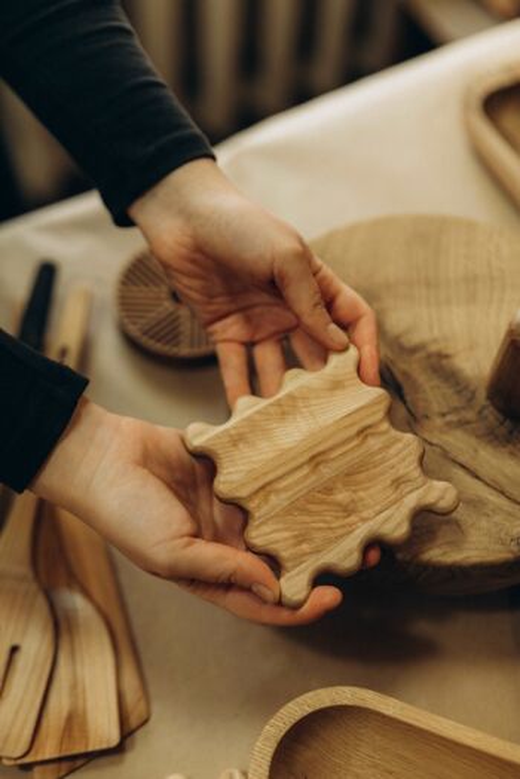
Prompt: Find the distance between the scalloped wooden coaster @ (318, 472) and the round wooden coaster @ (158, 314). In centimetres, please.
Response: Roughly 20.5 cm.

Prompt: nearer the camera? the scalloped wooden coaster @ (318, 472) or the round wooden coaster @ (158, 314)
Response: The scalloped wooden coaster.

